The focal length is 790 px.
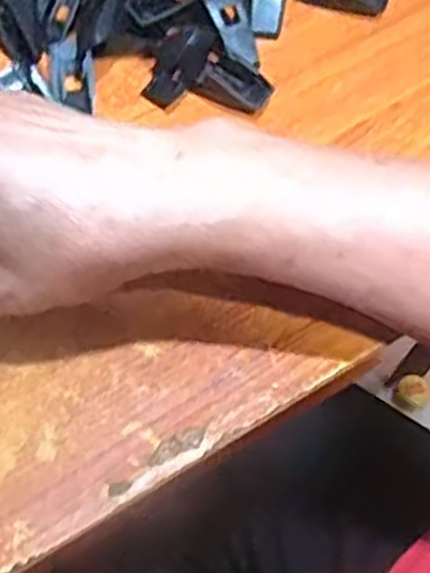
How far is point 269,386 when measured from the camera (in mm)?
308

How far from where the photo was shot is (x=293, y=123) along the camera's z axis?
0.37 meters

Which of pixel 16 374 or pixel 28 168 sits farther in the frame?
pixel 16 374

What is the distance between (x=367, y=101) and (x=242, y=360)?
141 mm

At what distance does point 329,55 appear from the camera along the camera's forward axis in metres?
0.39

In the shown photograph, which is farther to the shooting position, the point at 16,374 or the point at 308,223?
the point at 16,374

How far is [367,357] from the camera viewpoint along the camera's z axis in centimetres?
31.7

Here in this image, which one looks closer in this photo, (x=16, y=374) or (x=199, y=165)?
(x=199, y=165)

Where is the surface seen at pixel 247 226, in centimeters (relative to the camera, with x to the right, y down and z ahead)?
(1.0, -1.9, 26.2)

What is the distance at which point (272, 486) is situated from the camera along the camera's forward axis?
18.93 inches

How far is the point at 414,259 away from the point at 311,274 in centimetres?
3.4

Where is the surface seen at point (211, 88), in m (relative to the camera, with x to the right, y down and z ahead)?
(-0.002, -0.086, 0.368)

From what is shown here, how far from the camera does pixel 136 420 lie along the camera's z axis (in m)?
0.30

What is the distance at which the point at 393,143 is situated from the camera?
366 millimetres

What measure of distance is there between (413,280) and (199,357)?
0.09 m

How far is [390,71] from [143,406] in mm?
196

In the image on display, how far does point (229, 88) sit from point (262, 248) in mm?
128

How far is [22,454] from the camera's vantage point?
289mm

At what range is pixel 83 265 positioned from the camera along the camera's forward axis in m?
0.26

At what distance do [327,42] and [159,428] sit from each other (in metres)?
0.20

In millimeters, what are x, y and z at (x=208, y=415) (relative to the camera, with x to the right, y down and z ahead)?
(-3, 50, 300)
